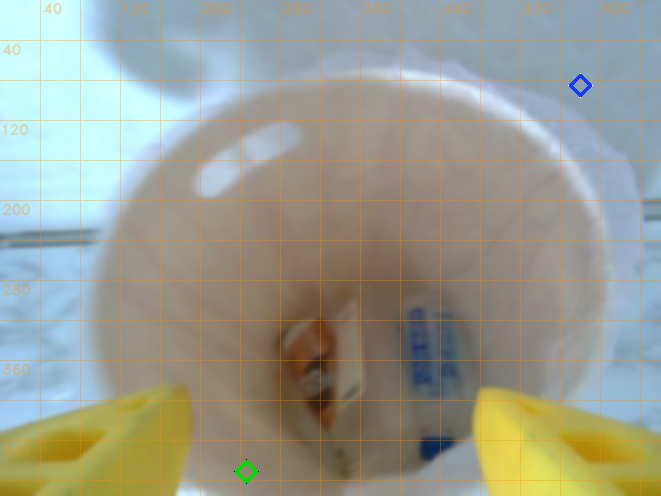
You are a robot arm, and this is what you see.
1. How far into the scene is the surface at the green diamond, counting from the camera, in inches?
About 10.0 inches.
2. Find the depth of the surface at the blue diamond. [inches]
About 15.2 inches.
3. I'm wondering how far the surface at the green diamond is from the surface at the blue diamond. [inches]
About 17.2 inches.
